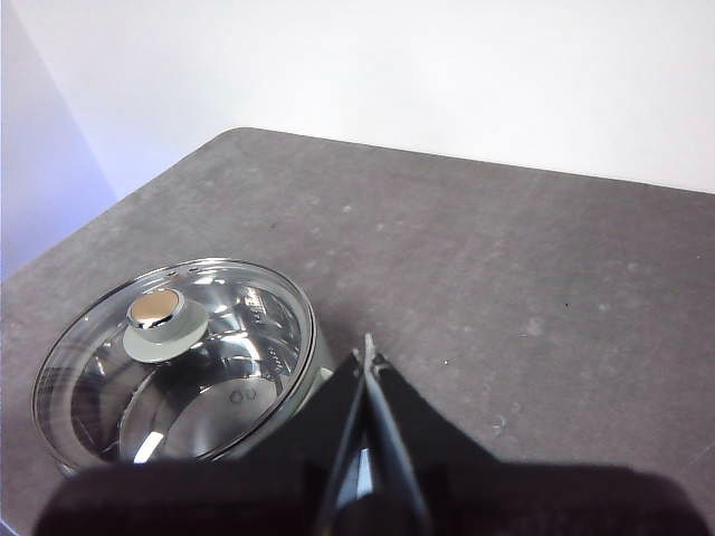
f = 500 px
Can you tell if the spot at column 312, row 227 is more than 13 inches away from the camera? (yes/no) Yes
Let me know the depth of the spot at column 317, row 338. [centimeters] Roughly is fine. The spot at column 317, row 338 sits about 45 centimeters away.
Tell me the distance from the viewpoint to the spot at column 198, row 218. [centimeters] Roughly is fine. Roughly 85 centimeters.
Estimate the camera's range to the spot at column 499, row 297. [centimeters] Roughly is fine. That's 62 centimeters.
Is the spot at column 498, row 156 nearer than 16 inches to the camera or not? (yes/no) No
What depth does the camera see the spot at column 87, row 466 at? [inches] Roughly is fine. Around 15 inches.
